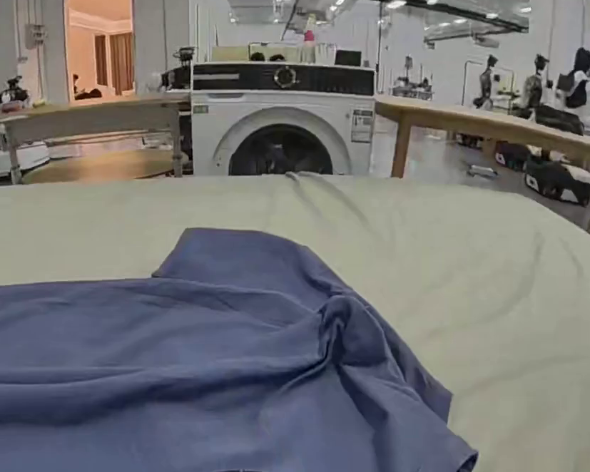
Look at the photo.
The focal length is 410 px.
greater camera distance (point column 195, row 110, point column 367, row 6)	Point column 367, row 6
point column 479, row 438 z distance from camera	0.25 metres
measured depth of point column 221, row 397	0.26 metres
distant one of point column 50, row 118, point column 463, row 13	Point column 463, row 13
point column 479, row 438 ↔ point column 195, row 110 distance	1.22 metres
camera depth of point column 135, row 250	0.51 metres
